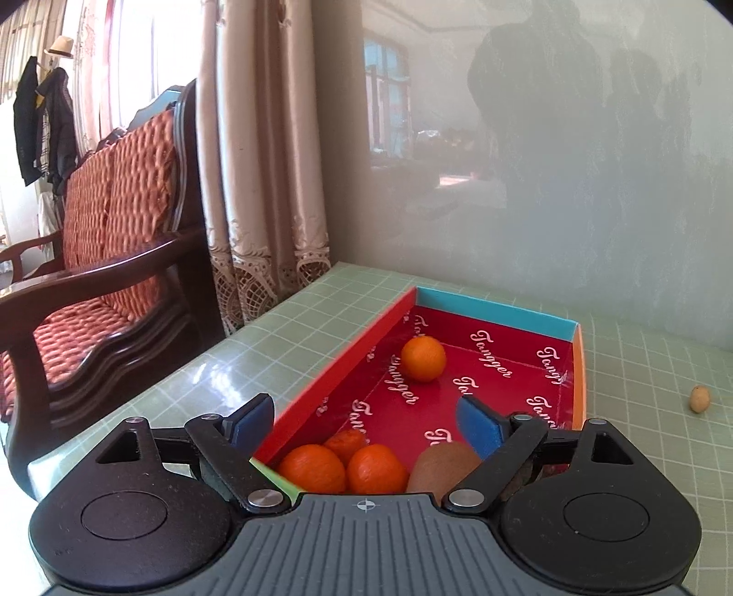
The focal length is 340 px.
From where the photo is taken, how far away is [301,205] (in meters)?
0.522

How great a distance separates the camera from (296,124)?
1.508ft

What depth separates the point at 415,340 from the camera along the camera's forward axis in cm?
29.2

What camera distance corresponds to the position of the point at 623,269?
1.202 feet

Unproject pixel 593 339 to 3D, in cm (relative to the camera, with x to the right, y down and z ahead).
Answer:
(26.5, 2.6, 33.3)

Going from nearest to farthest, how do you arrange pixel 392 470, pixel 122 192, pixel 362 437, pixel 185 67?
pixel 392 470 < pixel 362 437 < pixel 122 192 < pixel 185 67

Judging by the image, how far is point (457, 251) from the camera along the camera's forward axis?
500mm

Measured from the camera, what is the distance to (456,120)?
0.412 meters

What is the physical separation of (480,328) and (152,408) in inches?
12.47

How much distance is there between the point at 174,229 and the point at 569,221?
675 millimetres

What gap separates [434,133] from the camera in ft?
1.436

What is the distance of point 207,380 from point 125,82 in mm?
1668

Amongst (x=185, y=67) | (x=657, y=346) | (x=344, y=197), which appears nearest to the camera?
(x=657, y=346)

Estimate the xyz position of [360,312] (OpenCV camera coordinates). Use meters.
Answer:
(-0.006, -0.006, 0.413)

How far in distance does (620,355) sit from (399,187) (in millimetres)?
393

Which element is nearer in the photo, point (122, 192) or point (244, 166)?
point (244, 166)

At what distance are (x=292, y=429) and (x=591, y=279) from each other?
0.430 m

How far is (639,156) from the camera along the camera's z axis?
0.293 metres

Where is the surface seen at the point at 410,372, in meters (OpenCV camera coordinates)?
(0.038, 0.047, 0.291)

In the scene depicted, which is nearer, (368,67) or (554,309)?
(554,309)

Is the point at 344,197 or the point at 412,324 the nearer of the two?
the point at 412,324

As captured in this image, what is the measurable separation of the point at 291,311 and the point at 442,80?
0.385 meters

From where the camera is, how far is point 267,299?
1.818 feet
